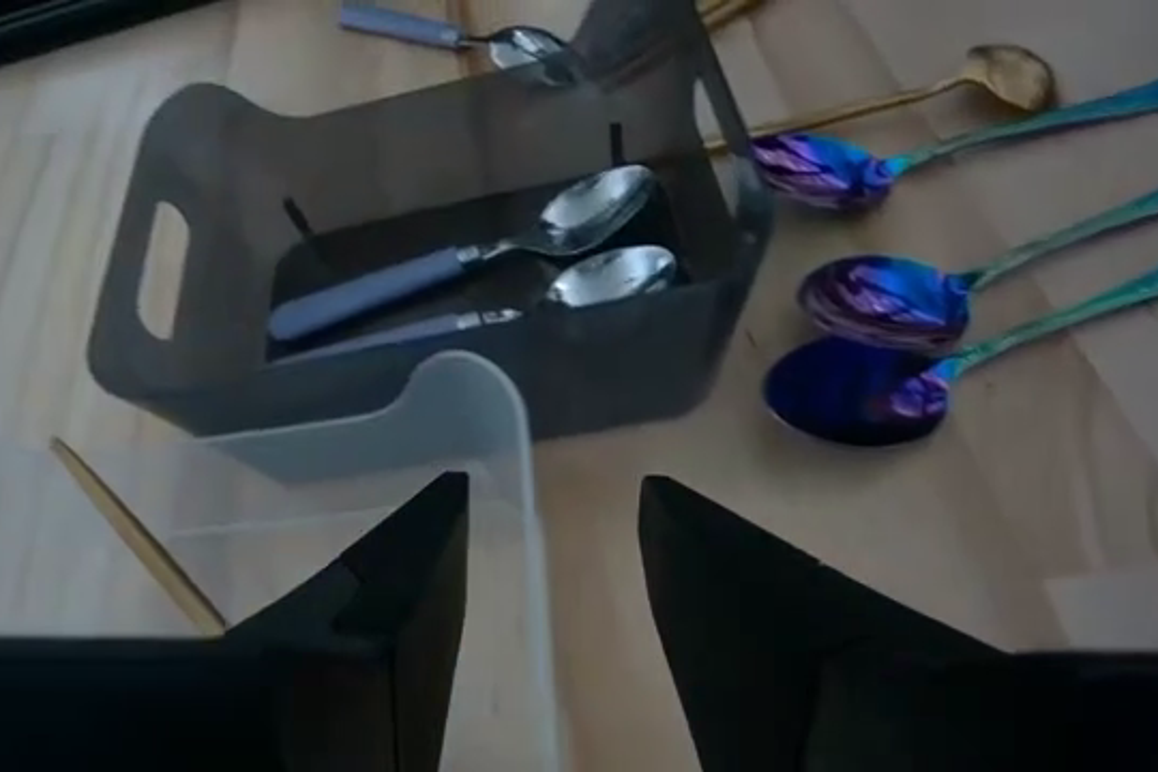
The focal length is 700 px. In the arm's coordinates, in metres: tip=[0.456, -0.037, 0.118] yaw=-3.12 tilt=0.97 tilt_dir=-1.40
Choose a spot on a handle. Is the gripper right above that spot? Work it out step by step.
Handle: at (1116, 221)
Spot straight below the gripper: (627, 675)
Gap right in the picture ≈ 0.184 m
Gap up in the picture ≈ 0.136 m
Picture right, in the arm's axes = (cos(yaw), sin(yaw)) = (cos(-3.12), sin(-3.12)) = (-1.000, -0.022)
Picture up, in the arm's axes = (-sin(yaw), cos(yaw)) = (0.022, -1.000)
Move = gap right × picture right + gap up × picture up = 0.184 × (-1.000, -0.022) + 0.136 × (0.022, -1.000) = (-0.181, -0.140) m
New position = tip + move = (0.456, -0.037) + (-0.181, -0.140) = (0.275, -0.177) m
Distance to move = √((-0.181)² + (-0.140)²) = 0.229 m
Lined up (within 0.02 m)? 0.229 ≥ 0.02, so no
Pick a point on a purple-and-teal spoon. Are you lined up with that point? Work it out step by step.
Purple-and-teal spoon: at (822, 170)
Spot straight below the gripper: (627, 675)
Gap right in the picture ≈ 0.092 m
Gap up in the picture ≈ 0.165 m
Picture right, in the arm's axes = (cos(yaw), sin(yaw)) = (cos(-3.12), sin(-3.12)) = (-1.000, -0.022)
Picture up, in the arm's axes = (-sin(yaw), cos(yaw)) = (0.022, -1.000)
Move = gap right × picture right + gap up × picture up = 0.092 × (-1.000, -0.022) + 0.165 × (0.022, -1.000) = (-0.088, -0.167) m
New position = tip + move = (0.456, -0.037) + (-0.088, -0.167) = (0.368, -0.204) m
Distance to move = √((-0.088)² + (-0.167)²) = 0.189 m
Lined up (within 0.02 m)? 0.189 ≥ 0.02, so no
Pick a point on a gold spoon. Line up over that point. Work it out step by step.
Gold spoon: at (1002, 67)
Spot straight below the gripper: (627, 675)
Gap right in the picture ≈ 0.172 m
Gap up in the picture ≈ 0.211 m
Picture right, in the arm's axes = (cos(yaw), sin(yaw)) = (cos(-3.12), sin(-3.12)) = (-1.000, -0.022)
Picture up, in the arm's axes = (-sin(yaw), cos(yaw)) = (0.022, -1.000)
Move = gap right × picture right + gap up × picture up = 0.172 × (-1.000, -0.022) + 0.211 × (0.022, -1.000) = (-0.167, -0.215) m
New position = tip + move = (0.456, -0.037) + (-0.167, -0.215) = (0.289, -0.252) m
Distance to move = √((-0.167)² + (-0.215)²) = 0.272 m
Lined up to begin with (within 0.02 m)? 0.272 ≥ 0.02, so no
